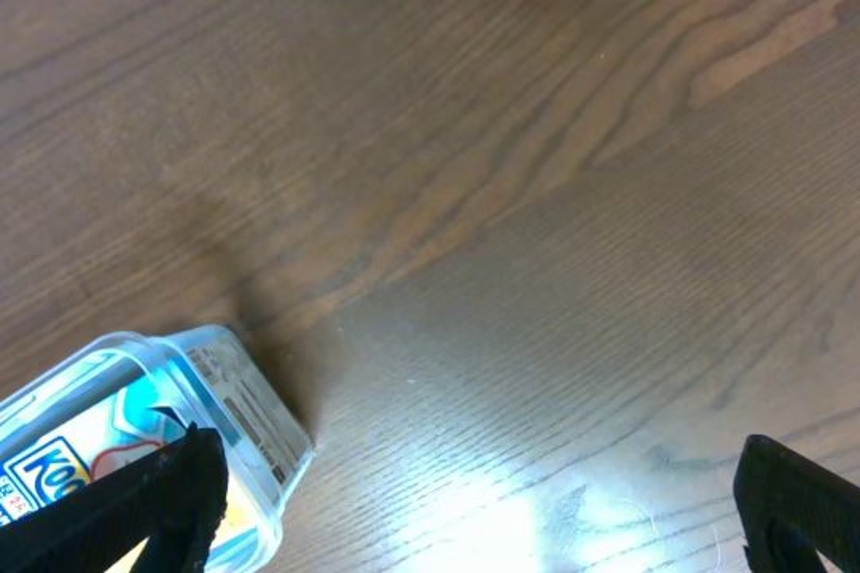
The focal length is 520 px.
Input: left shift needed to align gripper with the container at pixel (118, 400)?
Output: yes
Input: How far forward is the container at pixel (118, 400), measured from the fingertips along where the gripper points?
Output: approximately 0.172m
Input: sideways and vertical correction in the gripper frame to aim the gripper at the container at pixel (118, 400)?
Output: left 0.213m, down 0.115m
